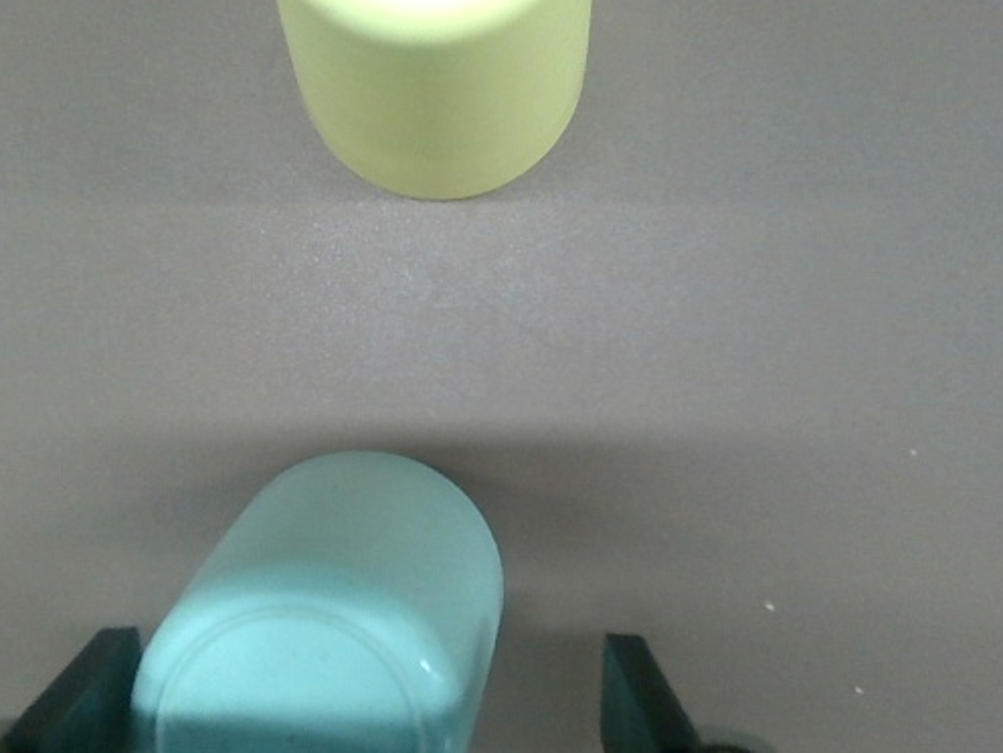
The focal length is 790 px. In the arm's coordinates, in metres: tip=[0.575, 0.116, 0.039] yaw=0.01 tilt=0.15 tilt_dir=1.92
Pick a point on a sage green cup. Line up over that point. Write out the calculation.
Sage green cup: pixel (318, 646)
Where the gripper would land: (380, 654)
Gap right in the image ~ -0.004 m
Gap up in the image ~ 0.017 m
Image right, in the arm's axes = (cos(yaw), sin(yaw)) = (cos(0.01), sin(0.01)) = (1.000, 0.010)
Image up, in the arm's axes = (-sin(yaw), cos(yaw)) = (-0.010, 1.000)
Move = gap right * image right + gap up * image up = -0.004 * (1.000, 0.010) + 0.017 * (-0.010, 1.000) = (-0.004, 0.017) m
Goal = tip + move = (0.575, 0.116) + (-0.004, 0.017) = (0.571, 0.133) m
Length of the move = sqrt((-0.004)**2 + 0.017**2) = 0.017 m
Lined up already (within 0.02 m)? 0.017 < 0.02, so yes
